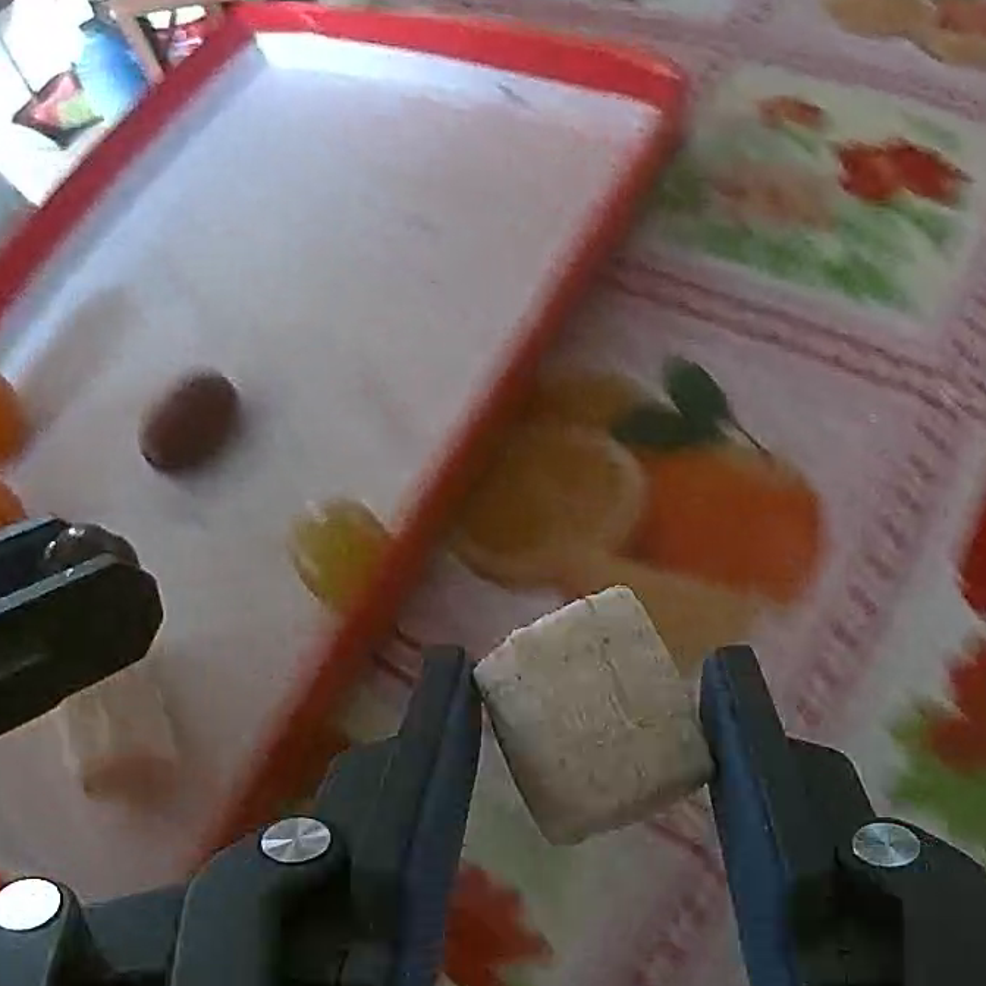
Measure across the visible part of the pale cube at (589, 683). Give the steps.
Real size ≈ 2.8 cm
Edge pixels: (558, 608), (646, 820)
Size in pixels = √((646 - 558)² + (820 - 608)²) = 230 px
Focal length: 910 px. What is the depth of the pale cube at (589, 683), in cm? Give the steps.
Depth = focal length × real size / size in pixels = 910 × 2.8 / 230 = 11.1 cm
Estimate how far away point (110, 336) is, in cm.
27.2
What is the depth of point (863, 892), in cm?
7.2
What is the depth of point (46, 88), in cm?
194.0
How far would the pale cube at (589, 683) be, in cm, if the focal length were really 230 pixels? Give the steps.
Depth = focal length × real size / size in pixels = 230 × 2.8 / 230 = 2.8 cm
